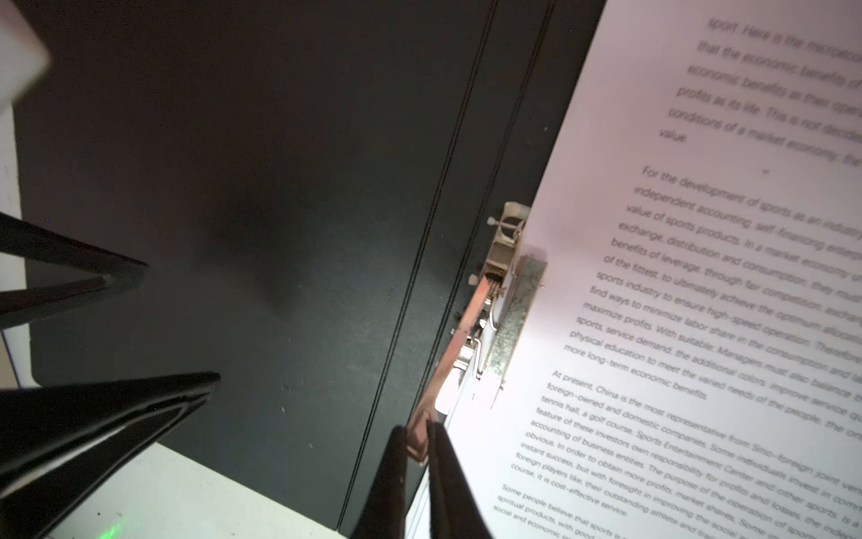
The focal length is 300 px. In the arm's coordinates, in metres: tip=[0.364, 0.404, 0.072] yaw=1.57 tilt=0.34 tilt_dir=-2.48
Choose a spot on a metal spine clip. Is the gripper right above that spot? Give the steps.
Metal spine clip: at (508, 280)
Going straight down, the gripper lands at: (435, 355)
Offset right in the picture ≈ 0.031 m
Offset up in the picture ≈ 0.037 m
Picture right, in the arm's axes = (cos(yaw), sin(yaw)) = (cos(1.57), sin(1.57)) = (0.001, 1.000)
Picture up, in the arm's axes = (-sin(yaw), cos(yaw)) = (-1.000, 0.001)
Move = offset right × picture right + offset up × picture up = 0.031 × (0.001, 1.000) + 0.037 × (-1.000, 0.001) = (-0.037, 0.031) m
New position = tip + move = (0.364, 0.404) + (-0.037, 0.031) = (0.327, 0.435) m
Length of the move = √((-0.037)² + 0.031²) = 0.048 m
Lined up (within 0.02 m)? 0.048 ≥ 0.02, so no
